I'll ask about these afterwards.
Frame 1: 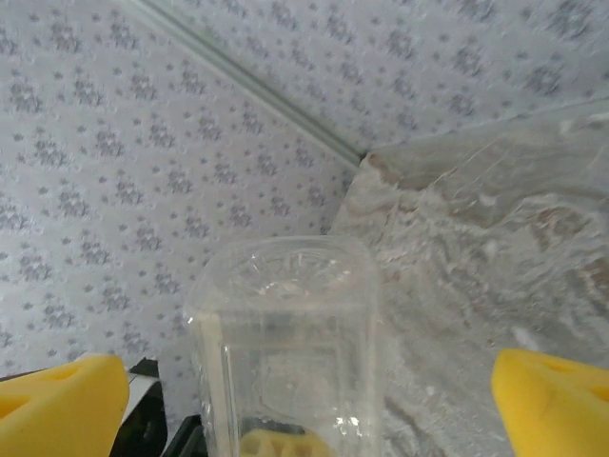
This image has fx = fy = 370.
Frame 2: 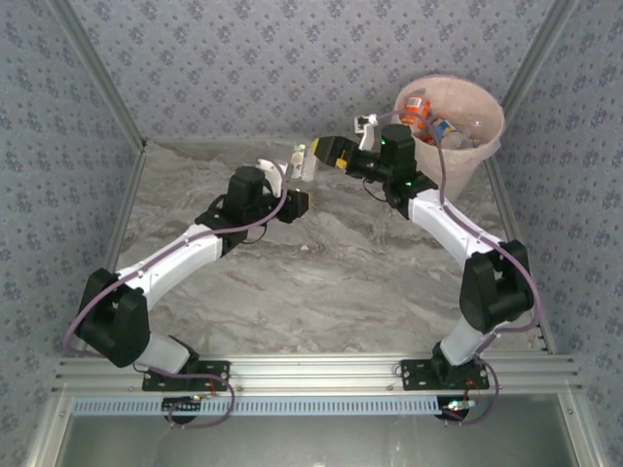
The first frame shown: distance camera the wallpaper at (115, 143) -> The photo places the wallpaper at (115, 143) at a depth of 24.7 inches.
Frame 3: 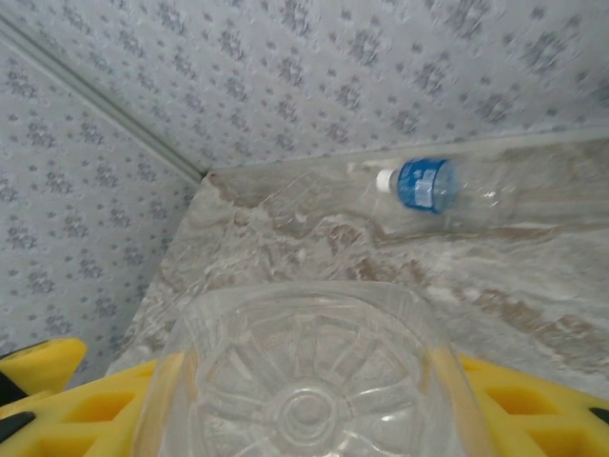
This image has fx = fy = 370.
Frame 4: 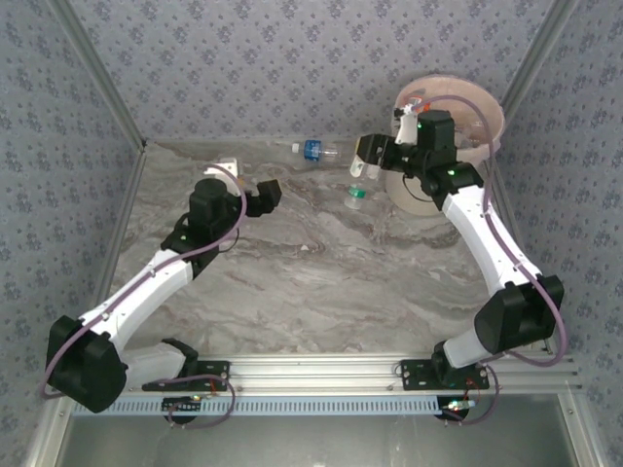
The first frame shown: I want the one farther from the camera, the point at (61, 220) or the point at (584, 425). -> Between the point at (584, 425) and the point at (61, 220), the one that lies farther from the camera is the point at (61, 220).
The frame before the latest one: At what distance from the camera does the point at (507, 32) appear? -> The point at (507, 32) sits 14.2 inches from the camera.
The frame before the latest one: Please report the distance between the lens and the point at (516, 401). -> The distance from the camera to the point at (516, 401) comes out to 2.8 inches.
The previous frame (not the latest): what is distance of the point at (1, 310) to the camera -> From the lens, the point at (1, 310) is about 24.6 inches away.
